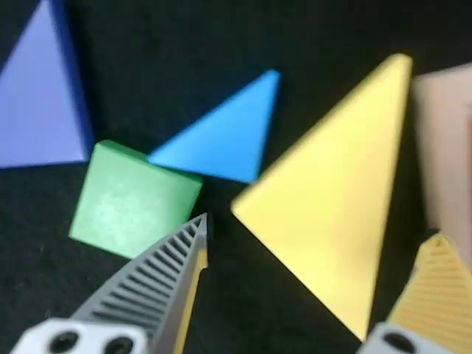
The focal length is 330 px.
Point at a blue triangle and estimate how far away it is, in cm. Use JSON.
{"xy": [222, 136], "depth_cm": 10.0}
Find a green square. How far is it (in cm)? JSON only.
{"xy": [129, 200], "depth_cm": 10.5}
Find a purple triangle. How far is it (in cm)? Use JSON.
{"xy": [37, 96], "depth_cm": 9.9}
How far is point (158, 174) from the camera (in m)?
0.10
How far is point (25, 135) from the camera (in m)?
0.10
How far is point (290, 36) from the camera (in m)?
0.10
